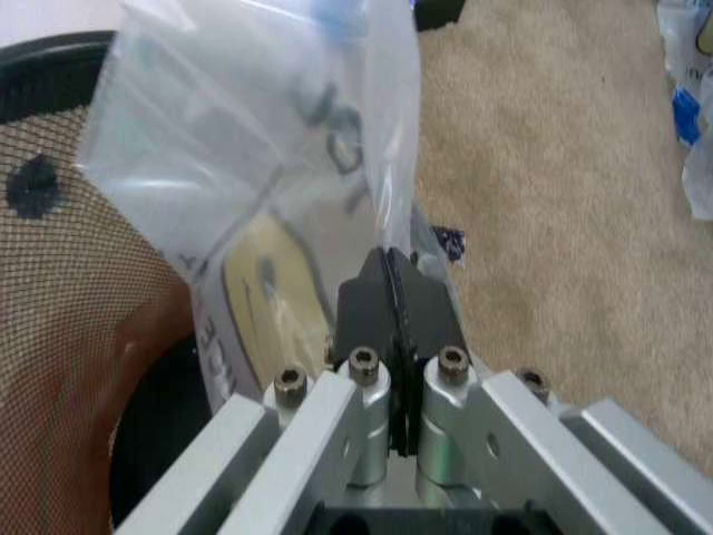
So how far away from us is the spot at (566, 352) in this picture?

Looks like 450 mm.

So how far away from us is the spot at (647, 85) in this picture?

Looks like 685 mm.

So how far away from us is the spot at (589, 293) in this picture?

Looks like 489 mm.

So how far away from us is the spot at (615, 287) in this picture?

Looks like 502 mm.

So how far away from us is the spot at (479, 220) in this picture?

Looks like 493 mm.

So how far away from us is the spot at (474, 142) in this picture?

Looks like 541 mm.

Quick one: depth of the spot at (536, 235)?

It's roughly 504 mm from the lens.

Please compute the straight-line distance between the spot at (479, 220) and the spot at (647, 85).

484 mm or so.

